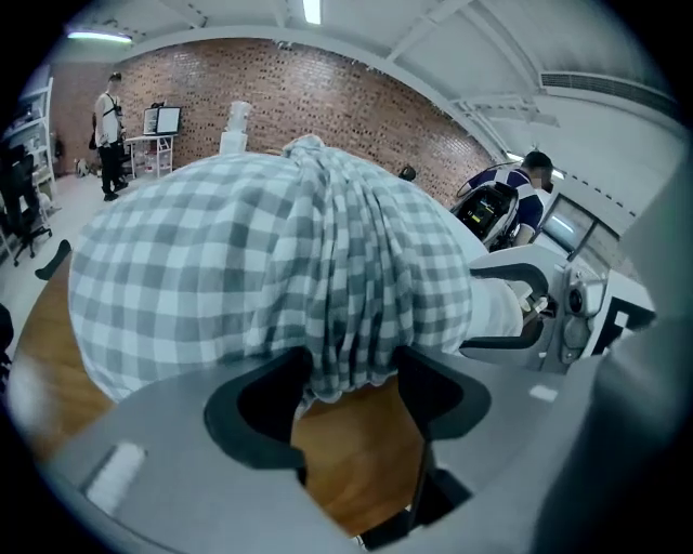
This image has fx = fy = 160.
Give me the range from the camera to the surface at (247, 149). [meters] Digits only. 2.042
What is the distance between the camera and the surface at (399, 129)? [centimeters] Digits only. 228.1
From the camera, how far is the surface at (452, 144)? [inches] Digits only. 100.0
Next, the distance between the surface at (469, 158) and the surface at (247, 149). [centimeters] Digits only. 444.8
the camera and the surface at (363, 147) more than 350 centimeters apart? Nope
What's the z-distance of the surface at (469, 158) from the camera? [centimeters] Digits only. 277.4
